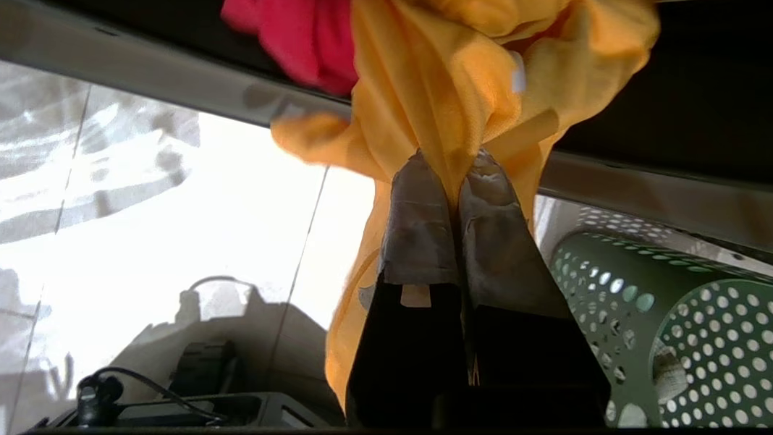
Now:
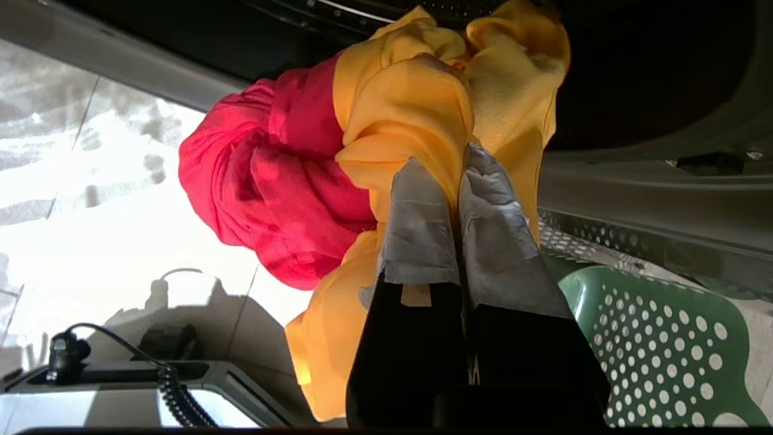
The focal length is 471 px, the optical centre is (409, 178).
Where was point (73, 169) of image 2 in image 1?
[78, 173]
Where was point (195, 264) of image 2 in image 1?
[227, 271]
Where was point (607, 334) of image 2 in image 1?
[691, 329]
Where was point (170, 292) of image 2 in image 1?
[202, 304]
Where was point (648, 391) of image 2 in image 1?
[749, 397]
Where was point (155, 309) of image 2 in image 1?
[188, 323]
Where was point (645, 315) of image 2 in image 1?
[741, 309]
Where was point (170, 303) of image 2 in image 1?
[203, 316]
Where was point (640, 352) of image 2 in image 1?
[737, 352]
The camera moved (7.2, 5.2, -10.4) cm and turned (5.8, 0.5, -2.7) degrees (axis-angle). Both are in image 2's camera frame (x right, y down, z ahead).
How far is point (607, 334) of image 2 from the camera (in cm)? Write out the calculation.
In image 1: (691, 329)
Lens distortion: small
Corrected for the turn = (691, 329) rotated by (-5.8, -0.5, 2.7) degrees = (688, 396)
Disparity in x = 688 − 607 = 81 px
Pixels from centre = 688 − 409 = 279 px
Depth = (focal length × move right − pixels from centre × move ahead) / disparity = (471 × 7.2 − 279 × (-10.4)) / 81 = (3391.2 − (-2901.6)) / 81 = 6292.8 / 81 = 77.7 cm
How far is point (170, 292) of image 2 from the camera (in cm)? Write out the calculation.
In image 1: (202, 304)
Lens distortion: small
Corrected for the turn = (202, 304) rotated by (-5.8, -0.5, 2.7) degrees = (183, 347)
Disparity in y = 347 − 292 = 55 px
Pixels from centre = 347 − 178 = 169 px
Depth = (focal length × move down − pixels from centre × move ahead) / disparity = (471 × 5.2 − 169 × (-10.4)) / 55 = (2449.2 − (-1757.6)) / 55 = 4206.8 / 55 = 76.5 cm
